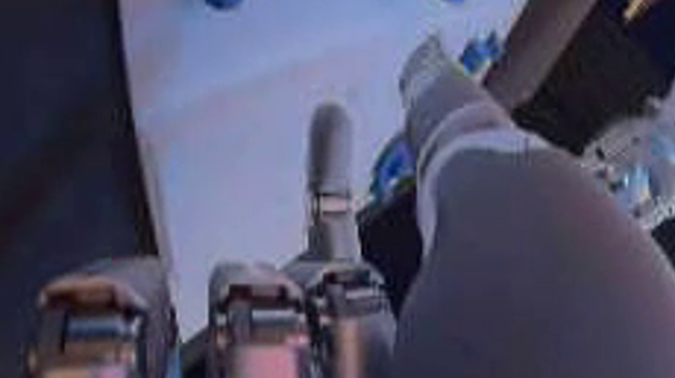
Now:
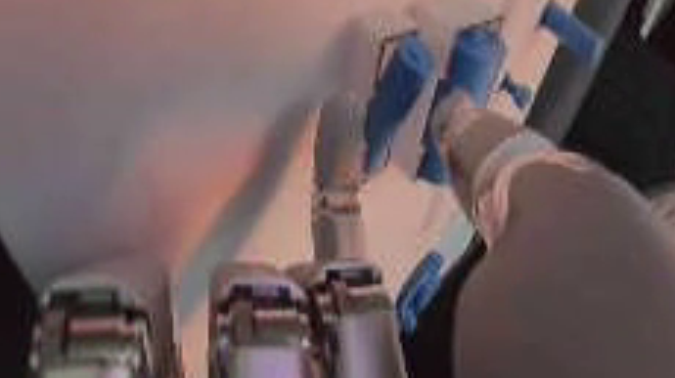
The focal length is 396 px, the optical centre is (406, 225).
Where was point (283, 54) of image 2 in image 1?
out of view
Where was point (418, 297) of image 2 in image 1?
[396, 165]
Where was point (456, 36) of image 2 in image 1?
out of view
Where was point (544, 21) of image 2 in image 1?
out of view
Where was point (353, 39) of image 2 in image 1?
out of view
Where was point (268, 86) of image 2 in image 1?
out of view
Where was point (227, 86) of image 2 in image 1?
out of view
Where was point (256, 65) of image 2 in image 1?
out of view
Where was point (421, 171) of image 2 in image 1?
out of view
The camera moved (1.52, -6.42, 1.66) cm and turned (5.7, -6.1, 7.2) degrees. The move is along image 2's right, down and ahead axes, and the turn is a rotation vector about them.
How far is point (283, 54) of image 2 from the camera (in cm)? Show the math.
In image 1: out of view, so can't triangulate
Depth by eye ≈ 10.9 cm
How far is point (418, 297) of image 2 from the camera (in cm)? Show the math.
In image 1: (396, 165)
Lens distortion: too large to triangulate
Depth by eye ≈ 37.3 cm
